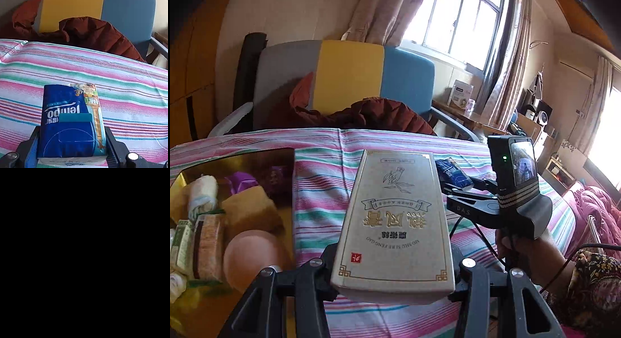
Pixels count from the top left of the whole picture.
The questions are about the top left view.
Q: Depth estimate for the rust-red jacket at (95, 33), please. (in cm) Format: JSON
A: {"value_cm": 49.8}
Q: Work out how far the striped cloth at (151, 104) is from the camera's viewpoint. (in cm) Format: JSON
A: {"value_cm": 23.3}
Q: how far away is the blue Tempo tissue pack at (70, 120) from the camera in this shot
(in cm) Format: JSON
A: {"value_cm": 10.3}
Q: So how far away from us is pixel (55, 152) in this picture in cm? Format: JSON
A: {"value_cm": 8.5}
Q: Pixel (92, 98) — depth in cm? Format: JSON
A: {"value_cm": 12.2}
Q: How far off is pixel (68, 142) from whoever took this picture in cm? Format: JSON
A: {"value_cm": 9.1}
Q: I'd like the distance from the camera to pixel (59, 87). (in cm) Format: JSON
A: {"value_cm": 12.7}
